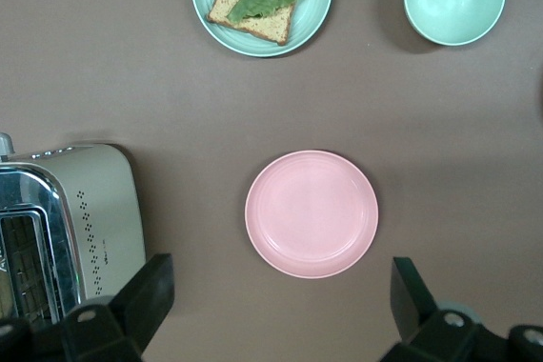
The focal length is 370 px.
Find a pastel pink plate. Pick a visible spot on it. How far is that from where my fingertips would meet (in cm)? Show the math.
Where the fingertips would meet: pixel (282, 277), depth: about 16.4 cm
Pastel pink plate: pixel (311, 212), depth: about 57.1 cm
Ahead = object depth - fingertip depth = 57.1 - 16.4 = 40.7 cm
Right of the fingertips: about 1.8 cm
Down from the fingertips: about 5.4 cm
Straight-line distance = sqrt(ahead^2 + right^2 + down^2) = sqrt(40.7^2 + 1.8^2 + 5.4^2) = 41.1 cm
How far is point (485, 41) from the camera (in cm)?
54.4
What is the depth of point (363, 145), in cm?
56.3
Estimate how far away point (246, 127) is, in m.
0.56
